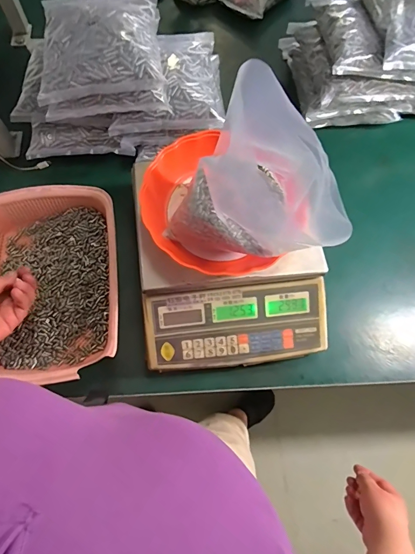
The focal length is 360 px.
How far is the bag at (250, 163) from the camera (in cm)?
38.4
